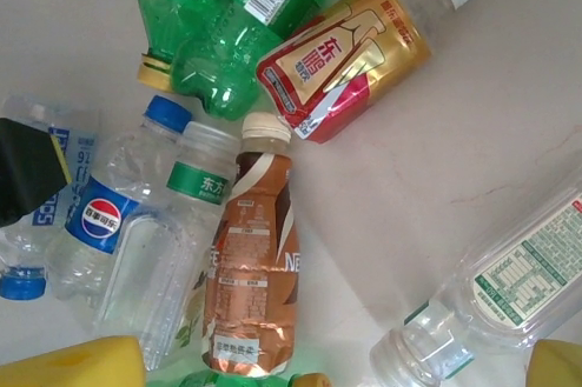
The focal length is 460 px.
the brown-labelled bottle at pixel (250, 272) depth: 27.2 cm.
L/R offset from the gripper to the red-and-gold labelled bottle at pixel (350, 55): 0.8 cm to the right.
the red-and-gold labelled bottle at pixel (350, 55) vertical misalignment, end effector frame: 2.7 cm up.
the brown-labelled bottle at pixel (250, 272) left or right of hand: Left.
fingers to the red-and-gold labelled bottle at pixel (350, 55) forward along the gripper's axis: 19.2 cm.
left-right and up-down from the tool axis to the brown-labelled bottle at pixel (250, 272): 5.0 cm to the left and 9.0 cm down.
